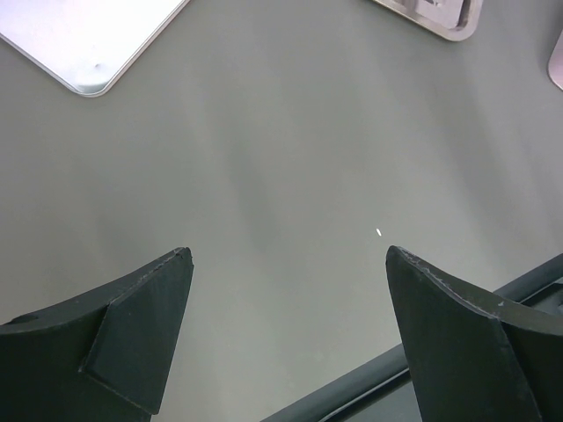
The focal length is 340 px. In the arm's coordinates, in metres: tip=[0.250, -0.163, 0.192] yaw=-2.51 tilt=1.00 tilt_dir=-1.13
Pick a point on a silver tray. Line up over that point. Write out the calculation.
Silver tray: pixel (452, 19)
Going straight down, the gripper lands at: (237, 251)
Gap right in the picture ≈ 0.247 m
Gap up in the picture ≈ 0.269 m
Picture right, in the arm's axes = (cos(yaw), sin(yaw)) = (cos(-2.51), sin(-2.51)) = (-0.807, -0.590)
Picture up, in the arm's axes = (-sin(yaw), cos(yaw)) = (0.590, -0.807)
Move = gap right × picture right + gap up × picture up = 0.247 × (-0.807, -0.590) + 0.269 × (0.590, -0.807) = (-0.041, -0.363) m
Target = tip + move = (0.250, -0.163) + (-0.041, -0.363) = (0.209, -0.526) m
Distance to move = √((-0.041)² + (-0.363)²) = 0.365 m
Lined up to begin with (within 0.02 m)? 0.365 ≥ 0.02, so no
